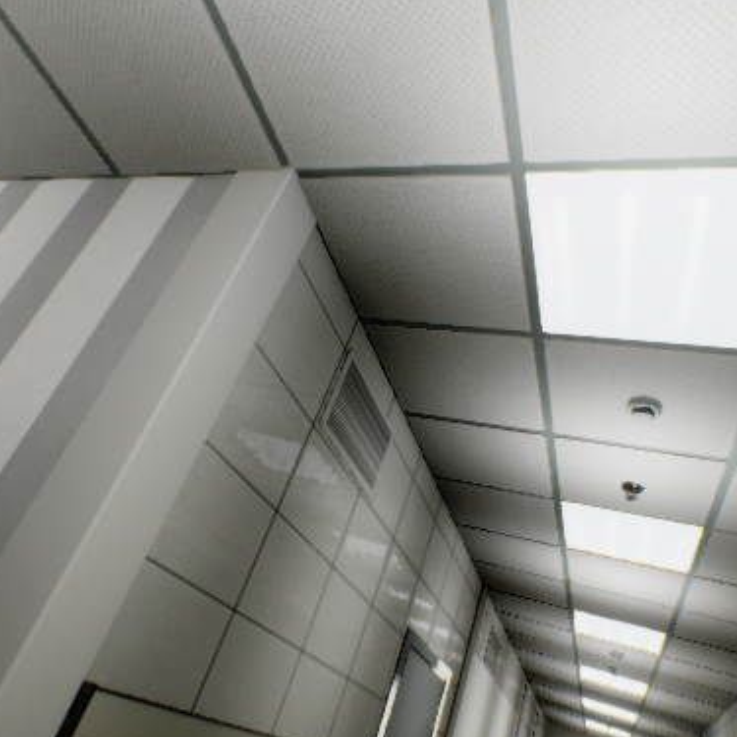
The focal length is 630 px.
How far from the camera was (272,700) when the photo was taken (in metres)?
3.15

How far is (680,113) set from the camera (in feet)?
6.64

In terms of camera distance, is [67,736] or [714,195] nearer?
[67,736]

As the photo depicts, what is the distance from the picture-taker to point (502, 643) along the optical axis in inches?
354

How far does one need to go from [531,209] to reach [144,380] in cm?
163

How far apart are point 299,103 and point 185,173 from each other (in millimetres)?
848

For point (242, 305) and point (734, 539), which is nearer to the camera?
point (242, 305)

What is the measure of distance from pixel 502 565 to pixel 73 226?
203 inches

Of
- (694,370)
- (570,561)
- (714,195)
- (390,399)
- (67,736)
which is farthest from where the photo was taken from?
(570,561)

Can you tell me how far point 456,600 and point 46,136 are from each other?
536 cm

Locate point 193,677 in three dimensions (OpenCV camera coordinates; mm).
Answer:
(-728, 1287, 2539)

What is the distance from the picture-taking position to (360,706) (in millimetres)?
4256

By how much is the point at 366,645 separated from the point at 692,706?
7497 mm

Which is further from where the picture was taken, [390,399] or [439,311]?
[390,399]

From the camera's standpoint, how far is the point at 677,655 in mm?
7106

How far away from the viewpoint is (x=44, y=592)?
6.12 ft

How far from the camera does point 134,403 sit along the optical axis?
87.5 inches

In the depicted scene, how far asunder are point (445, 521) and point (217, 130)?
3.98 m

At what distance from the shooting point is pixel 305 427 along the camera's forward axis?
10.4 ft

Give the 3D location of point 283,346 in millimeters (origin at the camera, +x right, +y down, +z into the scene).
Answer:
(-393, -92, 2914)

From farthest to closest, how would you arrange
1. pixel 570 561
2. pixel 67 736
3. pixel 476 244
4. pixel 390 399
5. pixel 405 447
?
pixel 570 561 → pixel 405 447 → pixel 390 399 → pixel 476 244 → pixel 67 736

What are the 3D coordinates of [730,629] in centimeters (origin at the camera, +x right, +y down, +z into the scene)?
(339, 247, 580)

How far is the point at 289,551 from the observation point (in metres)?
3.15
